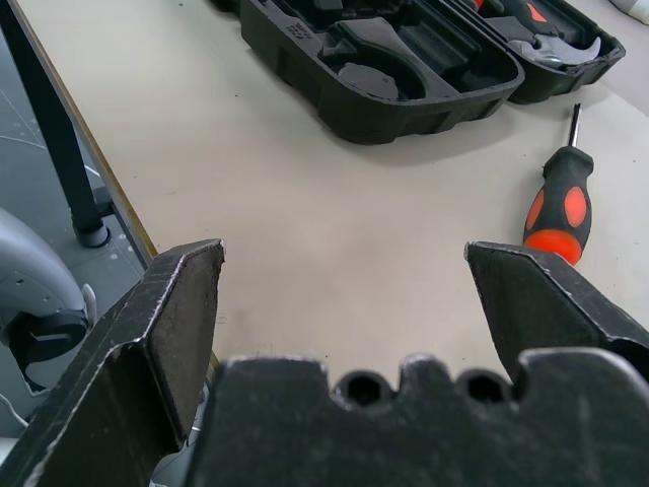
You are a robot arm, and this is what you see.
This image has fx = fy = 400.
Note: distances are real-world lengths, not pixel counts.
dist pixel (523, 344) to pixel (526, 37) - 0.290 m
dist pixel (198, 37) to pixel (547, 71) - 0.215 m
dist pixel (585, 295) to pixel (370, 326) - 0.077 m
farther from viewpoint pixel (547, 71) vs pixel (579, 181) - Pixel (547, 71)
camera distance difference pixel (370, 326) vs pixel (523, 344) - 0.056 m
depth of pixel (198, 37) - 0.220 m
